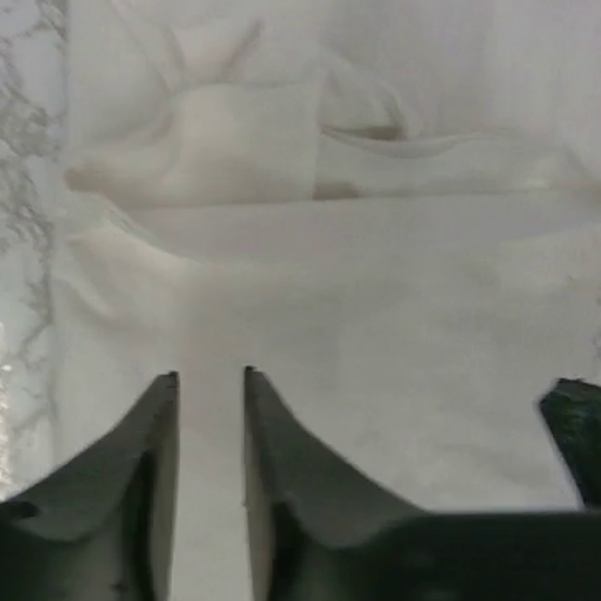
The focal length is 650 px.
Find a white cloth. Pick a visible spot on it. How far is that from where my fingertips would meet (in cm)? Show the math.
Where the fingertips would meet: pixel (208, 388), depth ~ 14.9 cm
White cloth: pixel (340, 111), depth ~ 26.9 cm
Forward = object depth - fingertip depth = 26.9 - 14.9 = 12.0 cm
Right of the fingertips ~ 5.4 cm
Down from the fingertips ~ -10.0 cm
Distance = sqrt(forward**2 + right**2 + down**2) = sqrt(12.0**2 + 5.4**2 + (-10.0)**2) = 16.5 cm
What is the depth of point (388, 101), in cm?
27.1
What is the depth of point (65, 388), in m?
0.260
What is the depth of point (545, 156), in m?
0.281
